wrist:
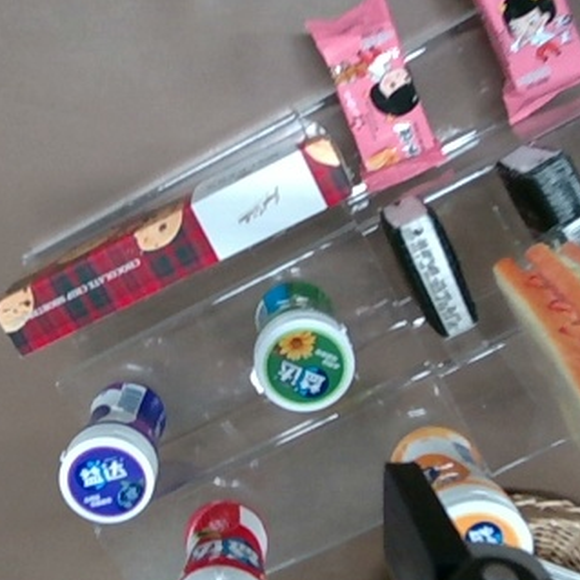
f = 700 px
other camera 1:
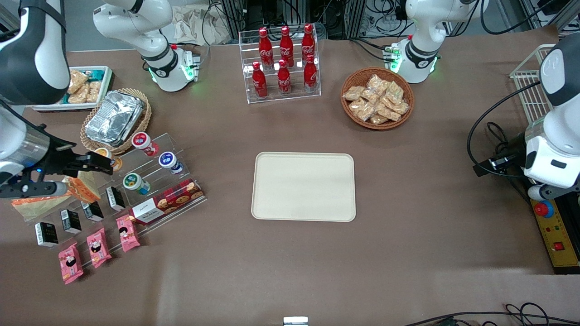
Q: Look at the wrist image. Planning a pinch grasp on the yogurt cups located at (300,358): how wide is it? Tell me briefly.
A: I'd estimate 5.2 cm.
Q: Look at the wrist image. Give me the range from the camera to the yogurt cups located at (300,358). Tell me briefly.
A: Around 38.2 cm.
